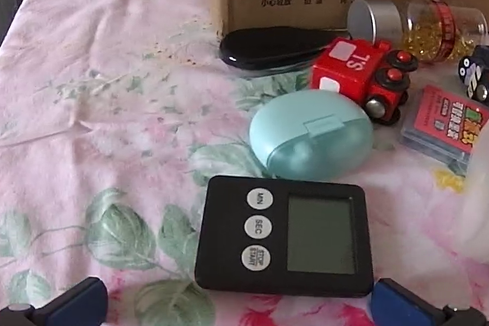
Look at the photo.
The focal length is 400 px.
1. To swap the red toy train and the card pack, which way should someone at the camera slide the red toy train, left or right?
Right.
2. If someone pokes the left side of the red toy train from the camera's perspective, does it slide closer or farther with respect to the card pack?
Closer.
